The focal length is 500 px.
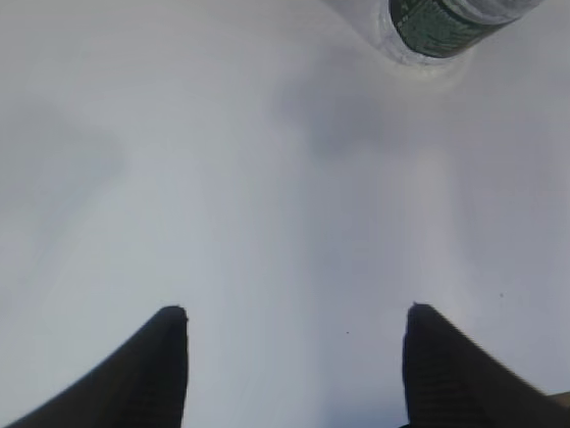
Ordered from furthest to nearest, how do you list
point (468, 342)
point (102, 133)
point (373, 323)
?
1. point (373, 323)
2. point (102, 133)
3. point (468, 342)

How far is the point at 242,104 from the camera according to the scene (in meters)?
0.288

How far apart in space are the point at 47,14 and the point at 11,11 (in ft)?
0.060

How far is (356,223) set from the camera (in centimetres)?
29.9

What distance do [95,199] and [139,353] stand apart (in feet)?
0.674

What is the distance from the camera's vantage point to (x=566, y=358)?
12.54 inches

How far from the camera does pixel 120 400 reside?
3.10 inches

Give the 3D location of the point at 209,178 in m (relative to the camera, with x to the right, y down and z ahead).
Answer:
(-0.043, -0.020, 0.287)

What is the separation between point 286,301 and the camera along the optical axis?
0.295 meters

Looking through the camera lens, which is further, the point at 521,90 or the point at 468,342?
the point at 521,90

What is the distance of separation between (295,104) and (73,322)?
0.174m

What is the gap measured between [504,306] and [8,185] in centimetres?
29.7

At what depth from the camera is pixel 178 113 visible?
0.284 meters

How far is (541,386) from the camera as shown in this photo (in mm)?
317

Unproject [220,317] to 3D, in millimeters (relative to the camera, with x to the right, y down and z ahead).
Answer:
(-37, 59, 291)

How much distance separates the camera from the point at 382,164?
11.79 inches

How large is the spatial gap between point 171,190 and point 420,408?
20.7 cm

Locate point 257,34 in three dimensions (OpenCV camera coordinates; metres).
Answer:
(-0.016, -0.103, 0.288)

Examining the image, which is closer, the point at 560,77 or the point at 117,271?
the point at 117,271

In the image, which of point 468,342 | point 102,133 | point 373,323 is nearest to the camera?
point 468,342

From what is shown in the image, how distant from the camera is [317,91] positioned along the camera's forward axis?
29.3 centimetres

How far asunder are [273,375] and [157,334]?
20.8cm

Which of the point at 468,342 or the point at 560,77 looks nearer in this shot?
the point at 468,342
